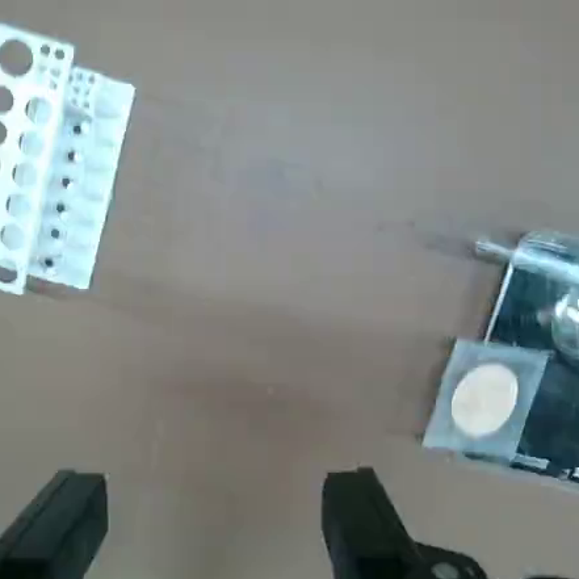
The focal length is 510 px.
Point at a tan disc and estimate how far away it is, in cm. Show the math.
Position in the image: (485, 399)
Edges: (460, 427), (510, 370)
Apparent size = √((510 − 460)² + (427 − 370)²) = 76 px
Actual size ≈ 8.3 cm
Distance = focal length × actual size ÷ apparent size = 510 × 8.3 ÷ 76 = 55.7 cm
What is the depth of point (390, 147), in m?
0.53
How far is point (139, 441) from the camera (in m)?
0.60
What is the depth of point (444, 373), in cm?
53.6
